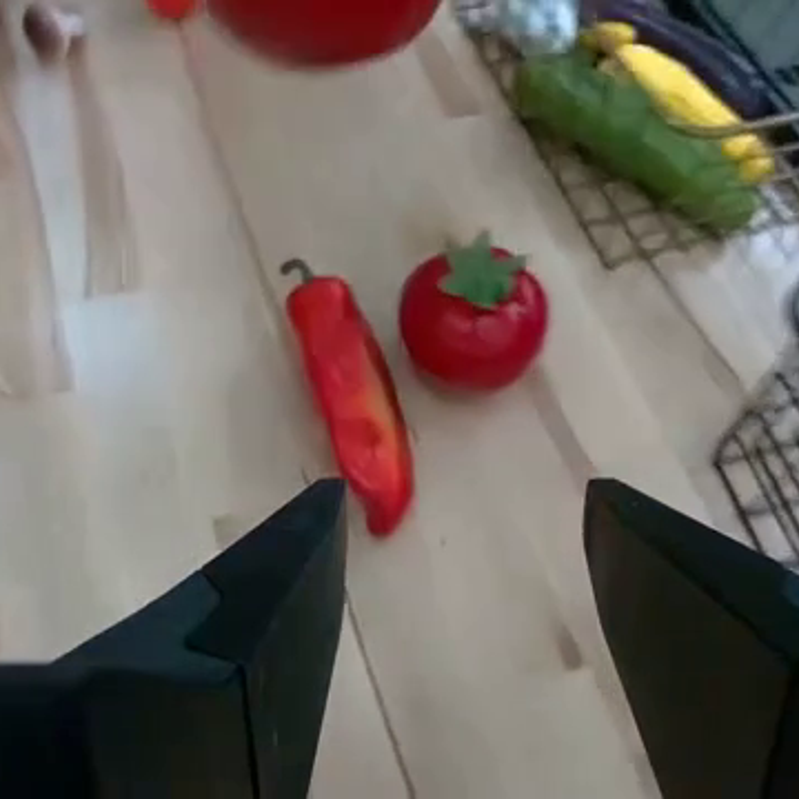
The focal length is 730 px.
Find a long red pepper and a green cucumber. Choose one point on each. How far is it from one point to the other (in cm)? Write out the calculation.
Long red pepper: pixel (347, 373), depth ~ 31.7 cm
Green cucumber: pixel (589, 107), depth ~ 41.3 cm
Gap across the image ~ 20.2 cm
Depth gap = 41.3 - 31.7 = 9.6 cm
Distance = sqrt(gap across the image**2 + depth gap**2) = sqrt(20.2**2 + 9.6**2) = 22.4 cm
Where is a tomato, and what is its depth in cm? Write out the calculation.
Position in the image: (471, 300)
Edges: (408, 351), (541, 285)
Span in the image = sqrt((541 - 408)**2 + (351 - 285)**2) = 148 px
True span ~ 6.6 cm
Depth = focal length * true span / span in the image = 730 * 6.6 / 148 = 32.6 cm
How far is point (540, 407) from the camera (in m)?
0.359
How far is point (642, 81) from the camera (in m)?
0.427
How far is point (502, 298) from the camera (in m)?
0.310
